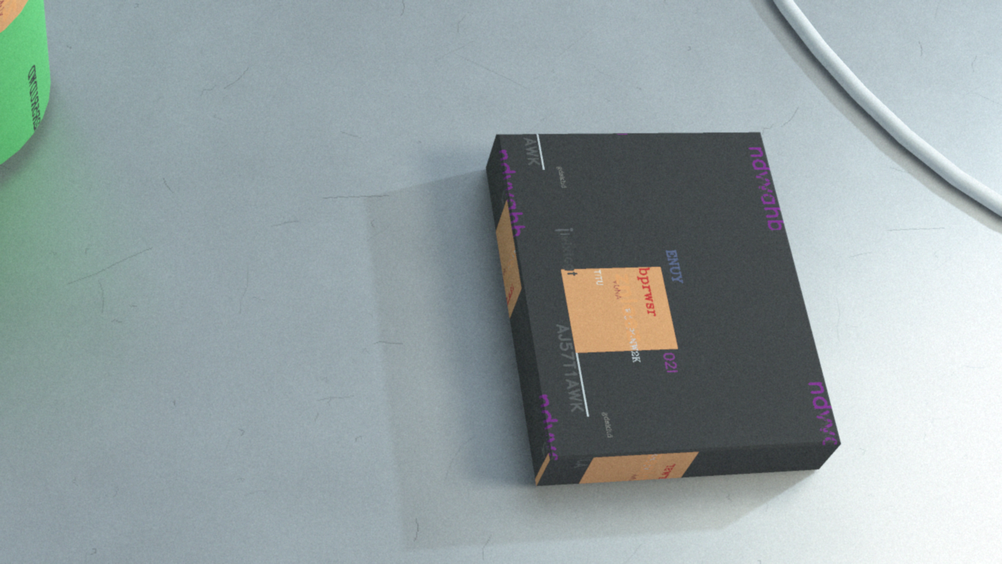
<question>please estimate depth for point (495, 197)
(A) 343 mm (B) 213 mm (C) 550 mm (D) 884 mm</question>
<answer>C</answer>
<question>Distance between the box near (655, 308) and point (654, 453) please
(A) 51 mm (B) 101 mm (C) 395 mm (D) 200 mm</question>
<answer>A</answer>
<question>How much distance separates the camera from the box near (655, 308)?
(A) 523 mm (B) 1123 mm</question>
<answer>A</answer>
<question>Please report the distance between the lens and point (654, 453).
(A) 1090 mm (B) 497 mm</question>
<answer>B</answer>
<question>distance camera point (555, 188)
(A) 1098 mm (B) 265 mm (C) 539 mm</question>
<answer>C</answer>
